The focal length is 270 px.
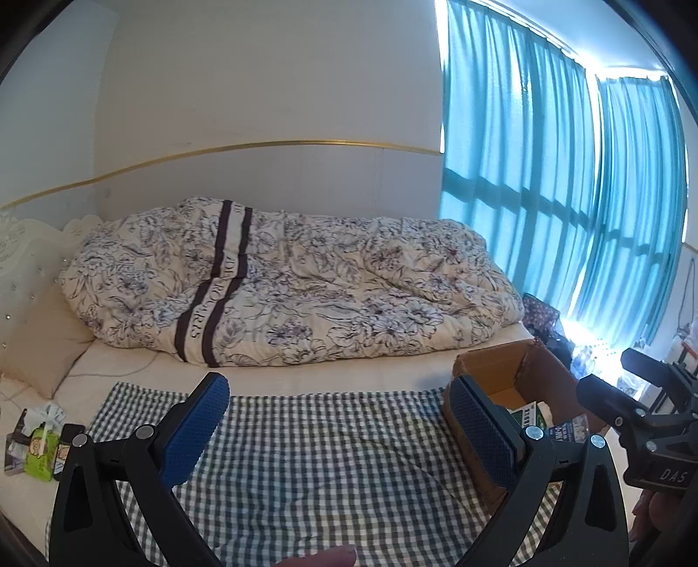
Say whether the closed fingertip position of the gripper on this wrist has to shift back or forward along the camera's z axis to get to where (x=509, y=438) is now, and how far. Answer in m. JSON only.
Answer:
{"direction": "back", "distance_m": 0.067}

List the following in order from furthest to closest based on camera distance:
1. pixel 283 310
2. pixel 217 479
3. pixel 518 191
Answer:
pixel 518 191
pixel 283 310
pixel 217 479

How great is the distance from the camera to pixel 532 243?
146.9 cm

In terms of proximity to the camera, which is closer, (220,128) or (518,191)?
(220,128)

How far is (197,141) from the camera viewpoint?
40.44 inches

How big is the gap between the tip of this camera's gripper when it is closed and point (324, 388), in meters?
0.47

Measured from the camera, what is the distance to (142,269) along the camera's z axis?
714mm

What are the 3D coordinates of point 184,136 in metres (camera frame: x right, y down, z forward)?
(-0.773, -0.819, 1.003)

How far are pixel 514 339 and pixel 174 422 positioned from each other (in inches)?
33.37

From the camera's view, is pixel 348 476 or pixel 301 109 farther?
pixel 301 109

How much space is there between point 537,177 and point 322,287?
1618 mm

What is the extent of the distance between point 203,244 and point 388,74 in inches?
45.61

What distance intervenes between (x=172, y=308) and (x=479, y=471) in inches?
32.15

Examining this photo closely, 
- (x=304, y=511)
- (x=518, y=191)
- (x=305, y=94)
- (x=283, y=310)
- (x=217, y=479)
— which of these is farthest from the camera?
(x=518, y=191)

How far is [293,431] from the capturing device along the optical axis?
45.6cm

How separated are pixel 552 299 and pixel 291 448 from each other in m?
2.27

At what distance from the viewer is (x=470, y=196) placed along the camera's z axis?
1317 mm

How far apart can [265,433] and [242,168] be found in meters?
1.14

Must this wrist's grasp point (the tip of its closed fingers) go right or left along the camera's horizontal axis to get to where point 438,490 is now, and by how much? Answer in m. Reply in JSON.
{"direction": "right", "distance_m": 0.161}

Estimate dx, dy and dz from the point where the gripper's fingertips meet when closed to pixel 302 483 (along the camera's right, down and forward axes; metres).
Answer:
(-0.057, 0.263, 0.228)

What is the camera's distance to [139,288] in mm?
688

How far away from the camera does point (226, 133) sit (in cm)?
103.3

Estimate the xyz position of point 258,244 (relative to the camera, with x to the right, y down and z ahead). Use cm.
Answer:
(-29.0, -19.8, 93.4)

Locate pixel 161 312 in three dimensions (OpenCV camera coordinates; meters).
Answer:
(-0.490, 0.036, 0.628)

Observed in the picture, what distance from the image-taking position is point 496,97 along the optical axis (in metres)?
1.03

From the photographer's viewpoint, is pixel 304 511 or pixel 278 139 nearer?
pixel 304 511

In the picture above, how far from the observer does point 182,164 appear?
3.458 feet
